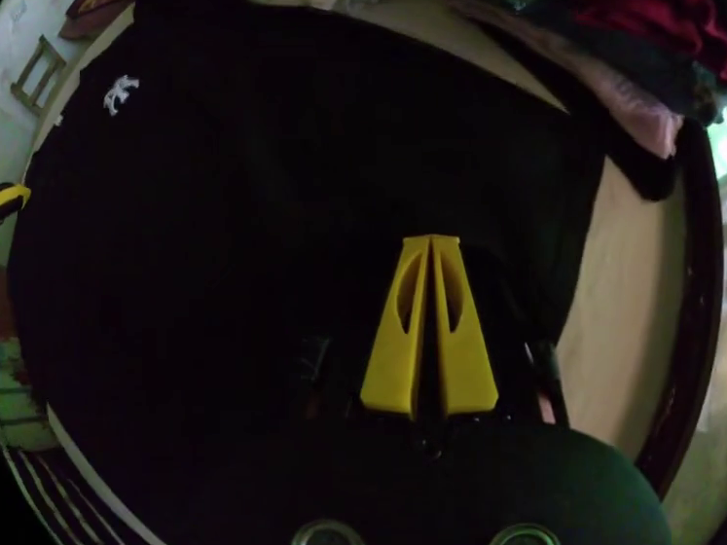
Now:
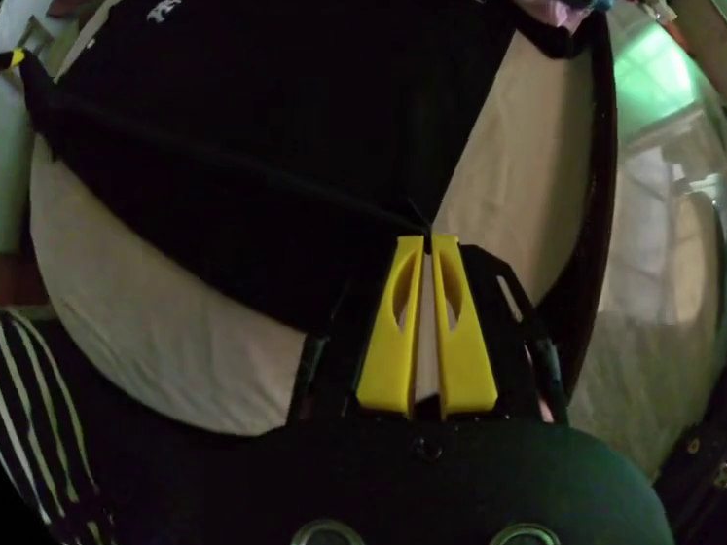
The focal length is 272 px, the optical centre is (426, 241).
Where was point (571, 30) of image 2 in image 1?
[673, 156]
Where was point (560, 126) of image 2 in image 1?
[649, 319]
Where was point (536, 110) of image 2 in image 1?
[626, 305]
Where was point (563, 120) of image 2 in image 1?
[653, 308]
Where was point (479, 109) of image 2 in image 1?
[557, 328]
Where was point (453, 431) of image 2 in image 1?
on the gripper
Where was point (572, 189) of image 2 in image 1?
[645, 403]
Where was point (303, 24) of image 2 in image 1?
[280, 164]
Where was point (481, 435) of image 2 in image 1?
on the gripper
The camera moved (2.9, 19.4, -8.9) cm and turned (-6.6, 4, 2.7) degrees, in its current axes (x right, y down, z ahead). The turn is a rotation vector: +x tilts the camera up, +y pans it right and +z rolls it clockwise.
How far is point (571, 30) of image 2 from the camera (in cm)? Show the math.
In image 1: (673, 156)
Lens distortion: too large to triangulate
Estimated depth ≈ 31.9 cm
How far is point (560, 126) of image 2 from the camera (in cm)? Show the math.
In image 1: (649, 319)
Lens distortion: too large to triangulate
Estimated depth ≈ 31.9 cm
